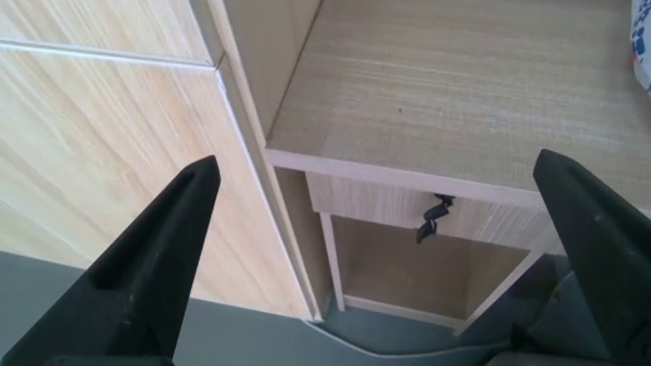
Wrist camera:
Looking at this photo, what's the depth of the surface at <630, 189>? The depth is 34.5 centimetres.
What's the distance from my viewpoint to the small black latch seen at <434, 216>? Close to 40.6 centimetres.
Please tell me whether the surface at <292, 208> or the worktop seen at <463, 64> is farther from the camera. The surface at <292, 208> is further away.
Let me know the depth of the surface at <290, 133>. Somewhere near 39.1 centimetres.
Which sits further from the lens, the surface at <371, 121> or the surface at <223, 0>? Farther: the surface at <371, 121>
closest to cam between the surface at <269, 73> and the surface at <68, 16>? the surface at <68, 16>
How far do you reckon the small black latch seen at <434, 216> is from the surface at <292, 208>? Close to 18.5 centimetres.
